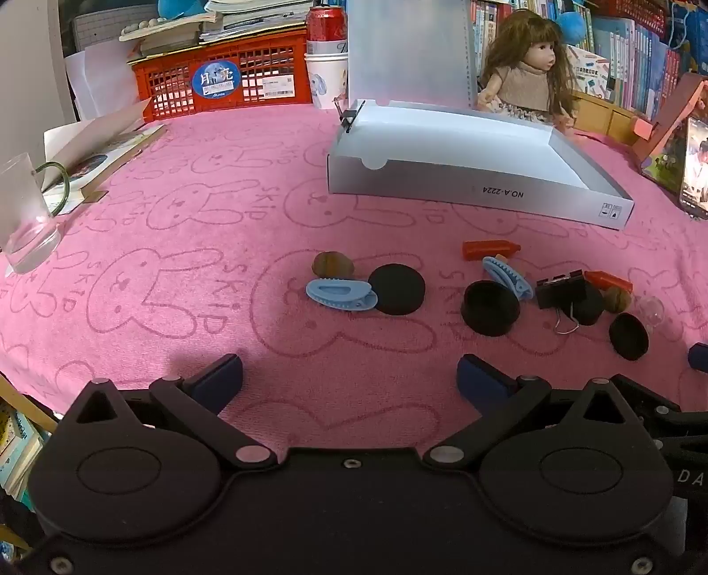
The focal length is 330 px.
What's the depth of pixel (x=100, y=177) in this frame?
~32.9 cm
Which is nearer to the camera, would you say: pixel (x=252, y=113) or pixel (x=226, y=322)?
Pixel (x=226, y=322)
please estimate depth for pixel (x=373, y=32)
~44.5 cm
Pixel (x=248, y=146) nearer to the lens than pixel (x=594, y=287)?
Nope
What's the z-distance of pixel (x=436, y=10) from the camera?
~42.6 cm
